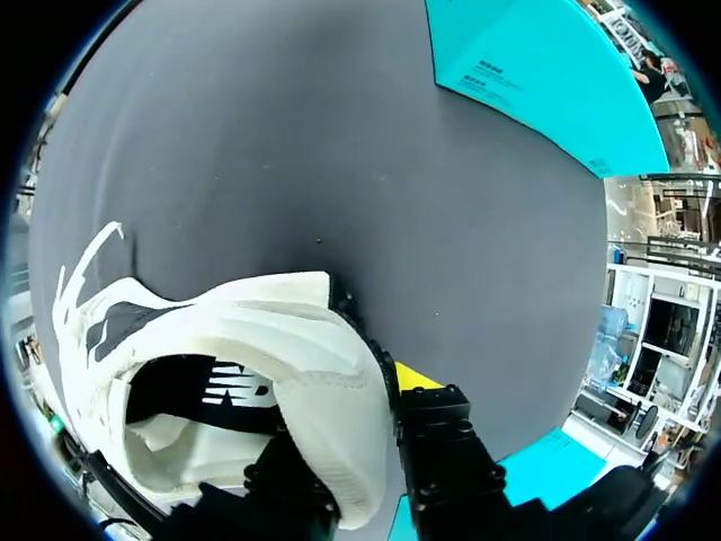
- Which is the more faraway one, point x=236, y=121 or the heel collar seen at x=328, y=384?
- Between the heel collar seen at x=328, y=384 and point x=236, y=121, the one that lies farther from the camera is point x=236, y=121.
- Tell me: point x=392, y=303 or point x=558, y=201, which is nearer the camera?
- In the depth comparison of point x=392, y=303 and point x=558, y=201, the closer one is point x=392, y=303.
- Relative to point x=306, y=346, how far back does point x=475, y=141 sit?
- The offset in depth of point x=475, y=141 relative to point x=306, y=346 is 8.3 centimeters.
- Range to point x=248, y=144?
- Point x=248, y=144 has a depth from the camera of 12.0 centimeters.
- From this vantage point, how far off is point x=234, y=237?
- The camera sees point x=234, y=237 at a depth of 12.7 centimeters.
